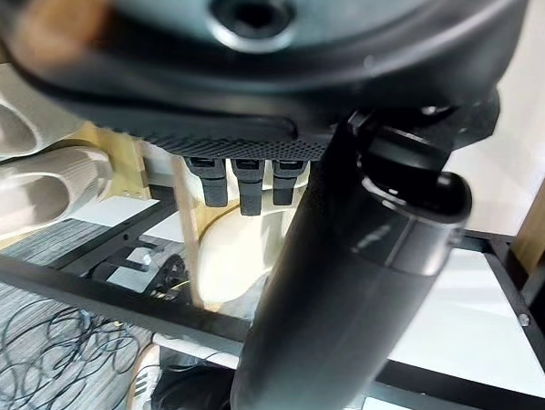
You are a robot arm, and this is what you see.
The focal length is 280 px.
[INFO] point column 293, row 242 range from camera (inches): 2.6
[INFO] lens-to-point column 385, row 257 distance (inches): 2.0
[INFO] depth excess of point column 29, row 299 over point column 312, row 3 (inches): 27.1
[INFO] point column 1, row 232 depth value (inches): 13.6
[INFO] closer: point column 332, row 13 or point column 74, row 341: point column 332, row 13
